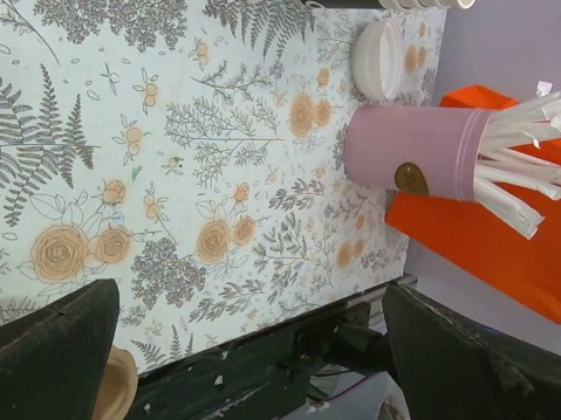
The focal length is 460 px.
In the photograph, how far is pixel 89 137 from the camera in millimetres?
304

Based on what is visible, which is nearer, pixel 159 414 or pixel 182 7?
pixel 182 7

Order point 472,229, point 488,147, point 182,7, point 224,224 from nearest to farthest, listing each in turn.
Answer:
1. point 182,7
2. point 224,224
3. point 488,147
4. point 472,229

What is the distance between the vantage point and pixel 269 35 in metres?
0.434

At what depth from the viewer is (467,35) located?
78.9 centimetres

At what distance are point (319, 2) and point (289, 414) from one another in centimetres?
48.6

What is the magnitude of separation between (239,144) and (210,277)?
0.414ft

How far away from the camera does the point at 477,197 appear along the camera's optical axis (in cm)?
52.1

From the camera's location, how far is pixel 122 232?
338 millimetres

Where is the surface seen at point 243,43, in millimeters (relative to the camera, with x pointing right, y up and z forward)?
(-33, 144, 407)

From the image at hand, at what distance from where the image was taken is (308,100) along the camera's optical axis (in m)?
0.501

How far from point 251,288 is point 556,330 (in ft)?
1.821

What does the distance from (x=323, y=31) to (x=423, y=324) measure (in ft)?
1.454

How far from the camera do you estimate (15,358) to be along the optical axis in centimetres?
8.2

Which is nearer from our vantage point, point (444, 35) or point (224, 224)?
point (224, 224)

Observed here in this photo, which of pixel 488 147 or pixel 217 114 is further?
pixel 488 147

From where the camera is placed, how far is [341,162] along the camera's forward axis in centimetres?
57.8

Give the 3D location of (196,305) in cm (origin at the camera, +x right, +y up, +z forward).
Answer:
(-7.7, -8.8, 41.4)

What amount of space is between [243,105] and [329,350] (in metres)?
0.362

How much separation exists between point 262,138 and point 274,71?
0.064 metres

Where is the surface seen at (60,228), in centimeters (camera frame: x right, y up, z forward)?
(-14.6, -1.2, 29.7)

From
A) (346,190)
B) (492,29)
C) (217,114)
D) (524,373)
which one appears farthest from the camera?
(492,29)

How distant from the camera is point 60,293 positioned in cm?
30.4
